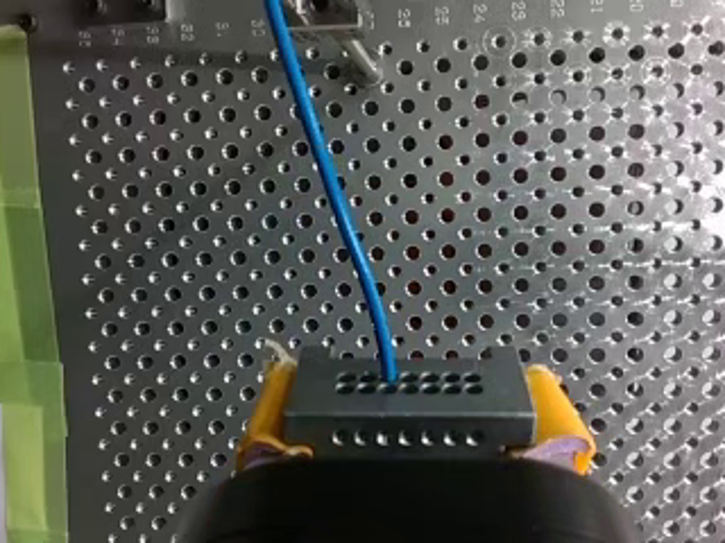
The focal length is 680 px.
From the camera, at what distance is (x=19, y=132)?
407 mm

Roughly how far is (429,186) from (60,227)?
0.216 meters

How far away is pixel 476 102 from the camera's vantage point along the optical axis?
37.7cm

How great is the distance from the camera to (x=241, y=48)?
0.383 m

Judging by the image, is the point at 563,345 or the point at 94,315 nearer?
the point at 563,345

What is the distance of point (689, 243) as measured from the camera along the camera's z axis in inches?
14.06

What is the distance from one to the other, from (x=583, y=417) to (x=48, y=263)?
12.66 inches

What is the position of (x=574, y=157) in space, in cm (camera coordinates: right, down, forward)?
(11.4, -6.1, 36.3)

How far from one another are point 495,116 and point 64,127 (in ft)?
0.798

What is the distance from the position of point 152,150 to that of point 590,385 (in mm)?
279

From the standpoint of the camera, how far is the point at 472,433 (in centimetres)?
11.0

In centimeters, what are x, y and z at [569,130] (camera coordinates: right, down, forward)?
(11.0, -7.5, 36.1)

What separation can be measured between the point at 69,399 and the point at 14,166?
0.140m

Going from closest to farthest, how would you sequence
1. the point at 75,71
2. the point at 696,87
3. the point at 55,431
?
1. the point at 696,87
2. the point at 75,71
3. the point at 55,431

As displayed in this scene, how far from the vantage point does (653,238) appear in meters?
0.360

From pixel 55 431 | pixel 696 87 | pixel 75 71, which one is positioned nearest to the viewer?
pixel 696 87

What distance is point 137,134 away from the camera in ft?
1.302

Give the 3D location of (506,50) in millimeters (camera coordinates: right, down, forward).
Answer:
(76, -117, 362)

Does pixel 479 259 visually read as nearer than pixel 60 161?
Yes

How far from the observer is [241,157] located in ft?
1.275

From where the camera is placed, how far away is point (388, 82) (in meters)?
0.373

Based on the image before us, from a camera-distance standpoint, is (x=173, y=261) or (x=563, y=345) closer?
(x=563, y=345)

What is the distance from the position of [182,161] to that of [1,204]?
0.113 m
